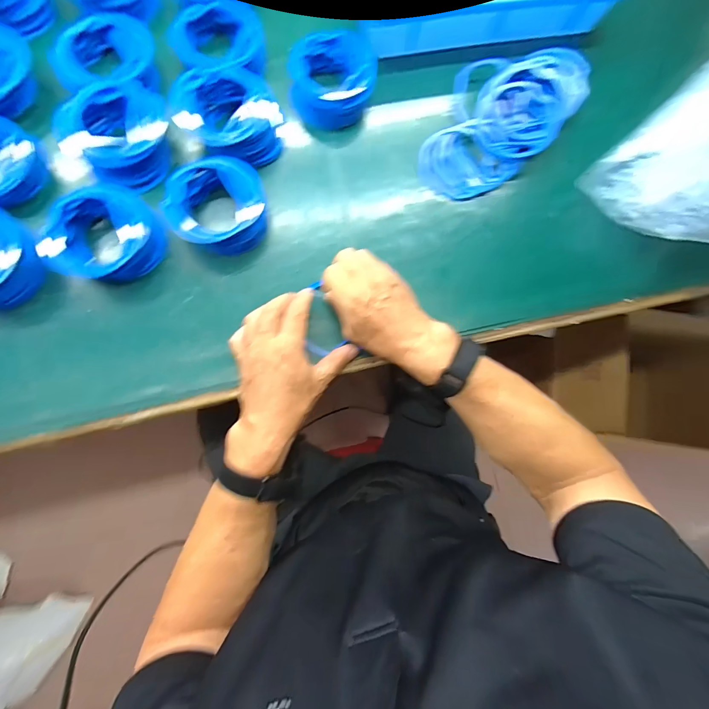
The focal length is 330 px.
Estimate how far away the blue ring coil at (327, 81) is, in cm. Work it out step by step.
Opposite edges: (332, 31), (332, 132)
Actual size ≈ 12.9 cm
Size in the image = 132 - 31 = 101 px
Depth = focal length · actual size / size in the image = 330 · 12.9 / 101 = 42.1 cm
